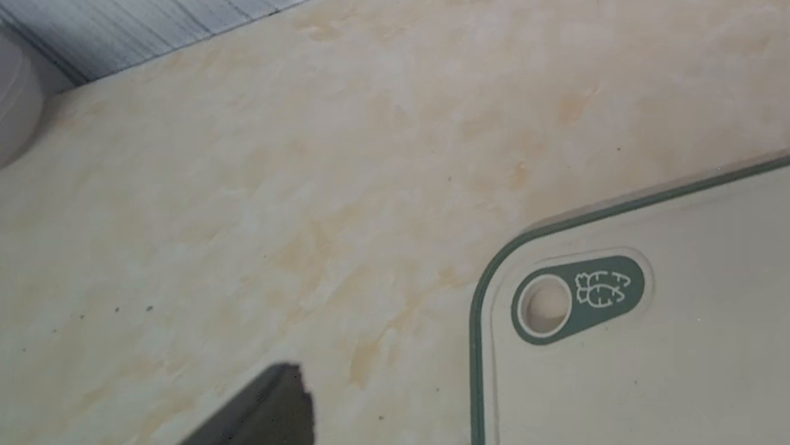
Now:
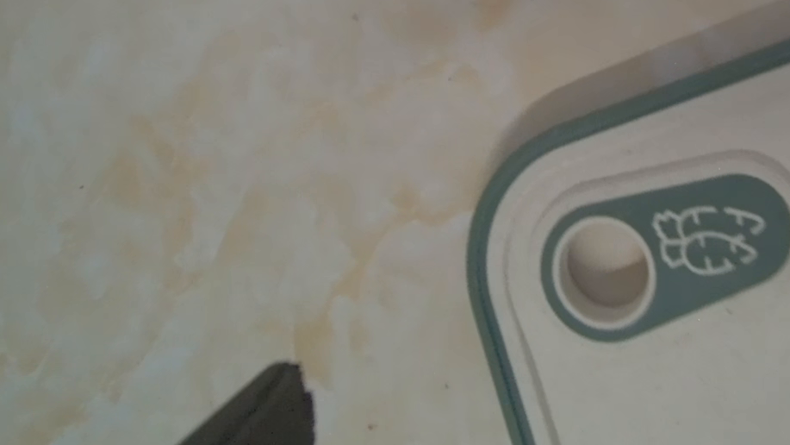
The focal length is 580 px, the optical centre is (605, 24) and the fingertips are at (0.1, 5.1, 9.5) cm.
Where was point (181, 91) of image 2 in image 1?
[344, 209]
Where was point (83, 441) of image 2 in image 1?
[183, 424]
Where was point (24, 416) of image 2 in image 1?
[153, 404]
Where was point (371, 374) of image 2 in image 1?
[393, 381]
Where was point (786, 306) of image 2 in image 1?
[637, 328]
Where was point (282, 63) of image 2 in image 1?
[404, 198]
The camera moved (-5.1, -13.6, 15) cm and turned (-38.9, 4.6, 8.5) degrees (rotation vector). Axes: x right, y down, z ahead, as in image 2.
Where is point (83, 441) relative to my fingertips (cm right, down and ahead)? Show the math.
In image 1: (183, 424)
Lens distortion: small
With the camera's turn undone = (183, 424) rotated by (38.9, -4.6, -8.5) degrees = (233, 38)
Shift in y = 38 - 441 = -403 px
Pixels from centre = 38 - 24 = 14 px
Depth = (focal length × move down - pixels from centre × move ahead) / shift = (580 × (-13.6) - 14 × 15) / (-403) = (-7888 - 210) / (-403) = -8098 / (-403) = 20.1 cm
Right of the camera ≈ -18.2 cm
Down from the camera ≈ 13.5 cm
From the fingertips = (right, down, depth) - fingertips = (-18.2, 13.5, 20.1) - (0.1, 5.1, 9.5) = (-18.3, 8.4, 10.6) cm
Between the fingers? no
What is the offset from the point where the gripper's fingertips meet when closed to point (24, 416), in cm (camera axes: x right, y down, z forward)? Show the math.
In image 1: (153, 404)
Lens distortion: small
With the camera's turn undone = (153, 404) rotated by (38.9, -4.6, -8.5) degrees = (199, 29)
Shift in y = 29 - 416 = -387 px
Pixels from centre = 29 - 24 = 5 px
Depth = (focal length × move down - pixels from centre × move ahead) / shift = (580 × (-13.6) - 5 × 15) / (-387) = (-7888 - 75) / (-387) = -7963 / (-387) = 20.6 cm
Right of the camera ≈ -20.7 cm
Down from the camera ≈ 13.0 cm
From the fingertips = (right, down, depth) - fingertips = (-20.7, 13.0, 20.6) - (0.1, 5.1, 9.5) = (-20.8, 7.9, 11.1) cm
Between the fingers? no
